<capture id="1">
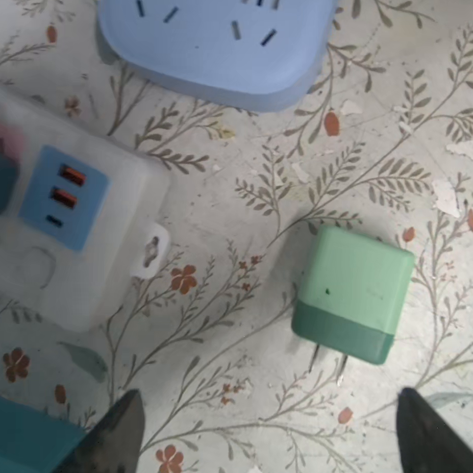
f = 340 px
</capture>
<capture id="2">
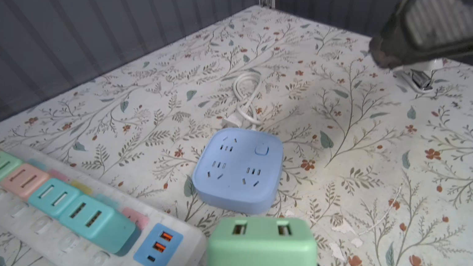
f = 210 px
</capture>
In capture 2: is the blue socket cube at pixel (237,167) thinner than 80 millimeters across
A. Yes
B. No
B
